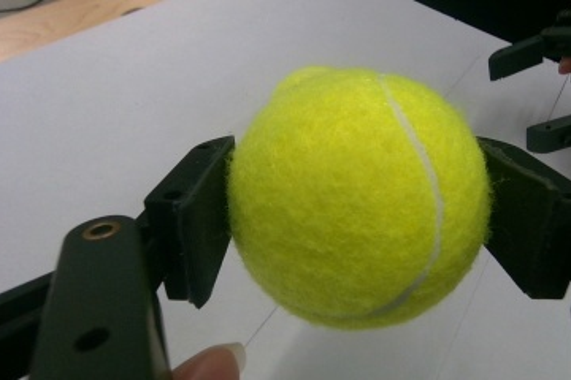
Q1. The yellow-green tennis ball: how wide? A rough figure will do.
A1. around 0.07 meters

Q2. Report the depth value at the yellow-green tennis ball. A rough figure will do.
A2. around 0.07 meters

